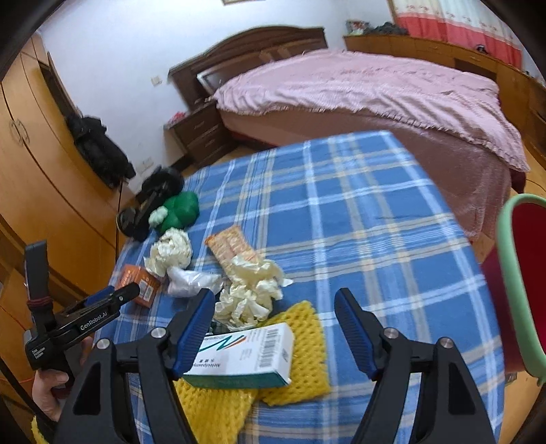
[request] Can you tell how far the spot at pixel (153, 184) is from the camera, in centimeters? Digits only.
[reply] 37.2
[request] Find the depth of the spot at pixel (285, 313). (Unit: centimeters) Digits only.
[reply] 17.4
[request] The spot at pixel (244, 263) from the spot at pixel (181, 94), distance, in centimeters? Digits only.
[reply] 205.8
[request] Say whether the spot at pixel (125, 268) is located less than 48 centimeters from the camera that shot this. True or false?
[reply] true
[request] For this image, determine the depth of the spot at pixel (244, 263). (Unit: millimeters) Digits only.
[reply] 181
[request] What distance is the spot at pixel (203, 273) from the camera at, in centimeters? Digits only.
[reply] 21.4
